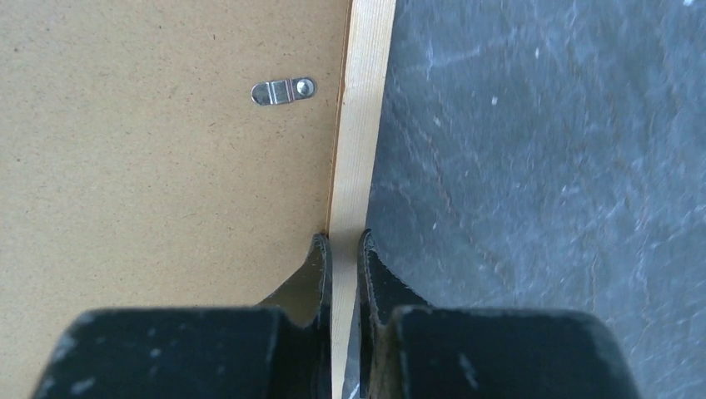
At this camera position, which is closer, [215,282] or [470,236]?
[215,282]

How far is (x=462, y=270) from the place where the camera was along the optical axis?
0.187 m

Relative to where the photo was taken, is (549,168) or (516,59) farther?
(549,168)

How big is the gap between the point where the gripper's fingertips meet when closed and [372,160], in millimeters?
35

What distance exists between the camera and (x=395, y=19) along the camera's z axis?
0.449ft

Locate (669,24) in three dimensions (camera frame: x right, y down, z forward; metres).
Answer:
(0.142, -0.079, 0.160)

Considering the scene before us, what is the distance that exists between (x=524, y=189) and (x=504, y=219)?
18 mm

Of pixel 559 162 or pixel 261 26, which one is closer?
pixel 261 26

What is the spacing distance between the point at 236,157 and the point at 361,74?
57mm

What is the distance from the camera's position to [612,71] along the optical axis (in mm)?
162

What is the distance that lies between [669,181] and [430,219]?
13.7 cm

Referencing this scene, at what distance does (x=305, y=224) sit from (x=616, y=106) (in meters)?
0.157

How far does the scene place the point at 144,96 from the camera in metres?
0.124

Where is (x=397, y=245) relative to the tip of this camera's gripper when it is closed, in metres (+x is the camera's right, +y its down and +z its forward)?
(0.024, 0.005, 0.025)

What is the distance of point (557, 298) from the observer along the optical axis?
0.685 ft

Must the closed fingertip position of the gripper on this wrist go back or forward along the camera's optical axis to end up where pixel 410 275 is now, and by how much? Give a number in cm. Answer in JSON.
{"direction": "forward", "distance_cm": 3.2}

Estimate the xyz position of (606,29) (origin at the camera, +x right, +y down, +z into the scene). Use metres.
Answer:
(0.111, -0.075, 0.155)

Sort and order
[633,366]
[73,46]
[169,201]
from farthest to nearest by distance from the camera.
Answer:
[633,366] > [169,201] > [73,46]

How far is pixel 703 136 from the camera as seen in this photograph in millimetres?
186

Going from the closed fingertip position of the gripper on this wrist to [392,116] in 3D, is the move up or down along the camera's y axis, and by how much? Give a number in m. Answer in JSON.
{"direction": "up", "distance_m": 0.052}

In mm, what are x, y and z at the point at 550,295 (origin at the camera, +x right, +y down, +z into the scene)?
(115, 55, 207)

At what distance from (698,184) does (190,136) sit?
0.261 metres

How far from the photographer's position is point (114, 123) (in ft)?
0.412

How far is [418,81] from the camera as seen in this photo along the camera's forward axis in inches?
5.80

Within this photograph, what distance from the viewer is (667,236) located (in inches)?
8.19

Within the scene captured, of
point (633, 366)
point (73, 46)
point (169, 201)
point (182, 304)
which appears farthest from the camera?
point (633, 366)

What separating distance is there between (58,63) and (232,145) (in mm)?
59
